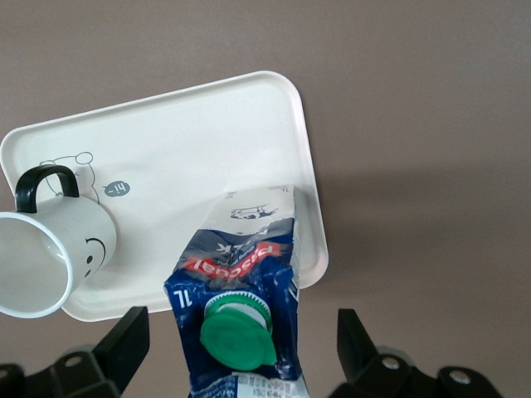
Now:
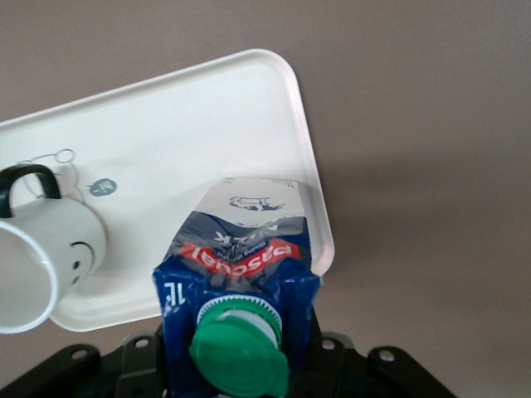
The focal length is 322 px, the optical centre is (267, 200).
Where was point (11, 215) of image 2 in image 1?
[35, 210]
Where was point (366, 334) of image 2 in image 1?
hidden
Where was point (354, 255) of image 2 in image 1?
[347, 266]
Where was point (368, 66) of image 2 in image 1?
[368, 91]
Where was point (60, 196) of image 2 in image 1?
[78, 195]
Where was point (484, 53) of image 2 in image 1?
[477, 84]
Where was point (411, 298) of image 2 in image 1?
[400, 310]
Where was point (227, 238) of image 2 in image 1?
[228, 247]
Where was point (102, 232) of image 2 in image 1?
[114, 230]
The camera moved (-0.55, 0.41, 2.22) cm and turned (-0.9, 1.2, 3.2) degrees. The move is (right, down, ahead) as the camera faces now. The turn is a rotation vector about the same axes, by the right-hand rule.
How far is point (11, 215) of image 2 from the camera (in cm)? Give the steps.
In image 1: (35, 210)
Lens distortion: small
Without the rotation = (35, 210) rotated by (0.9, -1.2, -3.2) degrees = (26, 218)
Shift in x = 26 − 11 = 15 px
Pixels from centre = 26 − 267 = -241 px
Depth = (focal length × move right − pixels from centre × move ahead) / shift = (322 × (-0.55) − (-241) × 2.22) / 15 = (-177.1 − (-535.02)) / 15 = 357.92 / 15 = 23.9 cm
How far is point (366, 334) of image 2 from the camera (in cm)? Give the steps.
In image 1: hidden, so can't triangulate
Depth by eye ≈ 34.4 cm
